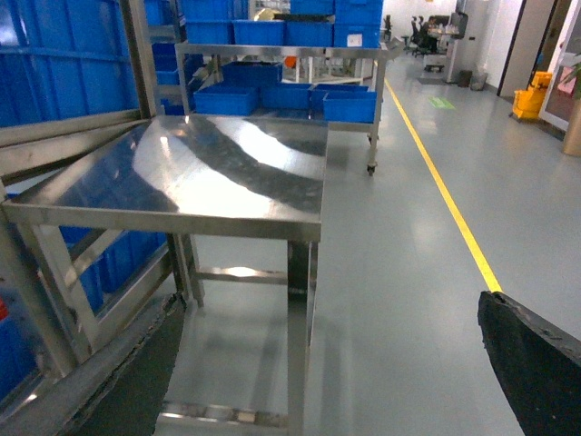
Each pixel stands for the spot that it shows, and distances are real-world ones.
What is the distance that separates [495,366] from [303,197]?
57.1 cm

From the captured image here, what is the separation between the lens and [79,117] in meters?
0.892

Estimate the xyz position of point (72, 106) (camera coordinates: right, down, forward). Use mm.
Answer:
(-561, -297, 914)

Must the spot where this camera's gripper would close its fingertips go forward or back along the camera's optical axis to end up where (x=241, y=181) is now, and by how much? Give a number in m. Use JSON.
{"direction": "forward", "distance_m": 0.619}

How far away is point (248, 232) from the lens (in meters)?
0.594

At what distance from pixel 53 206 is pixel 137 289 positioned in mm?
647

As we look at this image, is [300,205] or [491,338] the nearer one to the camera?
[491,338]

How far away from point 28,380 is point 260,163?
0.715 m

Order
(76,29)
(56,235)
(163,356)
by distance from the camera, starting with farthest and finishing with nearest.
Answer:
(76,29) → (56,235) → (163,356)

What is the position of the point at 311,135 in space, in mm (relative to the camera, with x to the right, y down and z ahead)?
(43, -243, 996)

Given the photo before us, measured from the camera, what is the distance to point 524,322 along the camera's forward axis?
8.6cm

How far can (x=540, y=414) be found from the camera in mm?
80

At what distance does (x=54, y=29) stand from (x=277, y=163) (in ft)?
1.993

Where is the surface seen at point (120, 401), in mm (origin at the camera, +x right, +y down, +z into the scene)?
(-34, 34, 70)

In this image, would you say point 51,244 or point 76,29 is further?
point 76,29

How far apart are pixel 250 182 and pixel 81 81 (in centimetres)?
58.1

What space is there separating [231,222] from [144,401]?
519 mm

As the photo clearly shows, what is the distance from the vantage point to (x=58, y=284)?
2.317 ft

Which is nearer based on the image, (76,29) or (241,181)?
(241,181)

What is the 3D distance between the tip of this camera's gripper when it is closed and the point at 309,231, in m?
0.483

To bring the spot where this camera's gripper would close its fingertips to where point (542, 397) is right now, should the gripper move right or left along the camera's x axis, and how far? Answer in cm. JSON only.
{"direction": "right", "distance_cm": 4.5}

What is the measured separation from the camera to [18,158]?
66.5 cm

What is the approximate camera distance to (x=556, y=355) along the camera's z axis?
7.6 centimetres

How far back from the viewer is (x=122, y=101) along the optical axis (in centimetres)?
110.8

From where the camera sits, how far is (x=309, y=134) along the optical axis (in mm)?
1005

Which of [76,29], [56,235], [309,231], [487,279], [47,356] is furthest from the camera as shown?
[487,279]

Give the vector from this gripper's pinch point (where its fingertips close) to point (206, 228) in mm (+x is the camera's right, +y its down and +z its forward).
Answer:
(-156, -17, 499)
